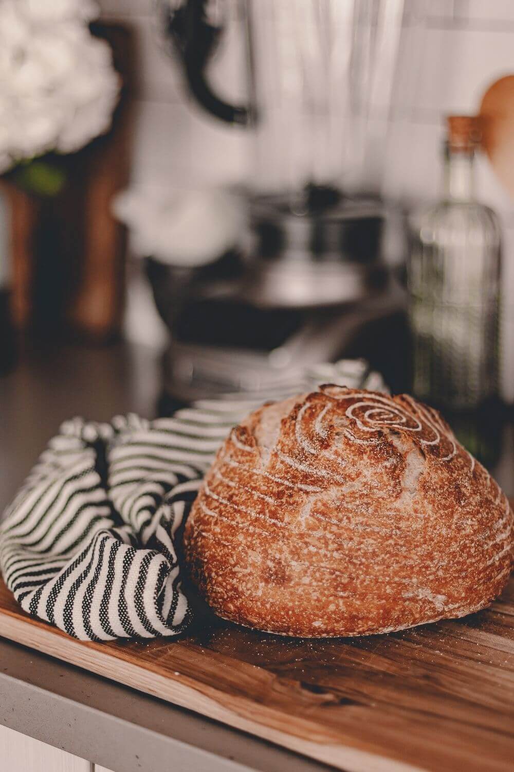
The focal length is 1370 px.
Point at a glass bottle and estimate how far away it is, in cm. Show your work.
Pixel: (456, 285)
Edges: (452, 407), (458, 116)
Size in pixels = √((458 - 452)² + (407 - 116)²) = 291 px
Actual size ≈ 25.0 cm
Depth = focal length × actual size / size in pixels = 1370 × 25.0 / 291 = 117.7 cm
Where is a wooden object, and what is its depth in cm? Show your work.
Pixel: (77, 228)
Edges: (52, 337), (123, 27)
Size in pixels = √((123 - 52)² + (337 - 27)²) = 318 px
Actual size ≈ 34.2 cm
Depth = focal length × actual size / size in pixels = 1370 × 34.2 / 318 = 147.3 cm
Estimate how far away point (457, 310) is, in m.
1.172
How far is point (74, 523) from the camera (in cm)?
97.8
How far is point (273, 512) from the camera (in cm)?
89.9
